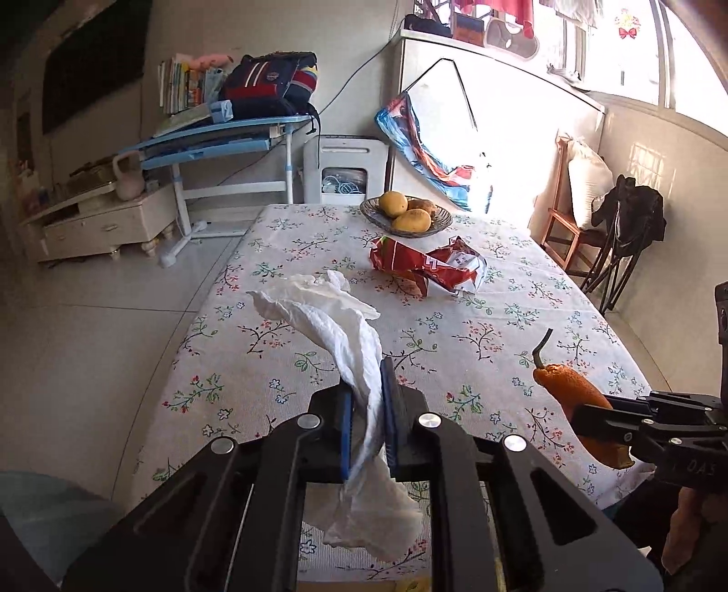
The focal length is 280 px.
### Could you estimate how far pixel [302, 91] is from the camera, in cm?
That's 77.8 cm.

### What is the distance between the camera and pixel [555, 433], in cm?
16.5 cm.

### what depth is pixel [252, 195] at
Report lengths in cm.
The depth is 134.1 cm.

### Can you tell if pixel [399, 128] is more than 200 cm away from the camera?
no

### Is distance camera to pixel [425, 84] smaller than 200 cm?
yes

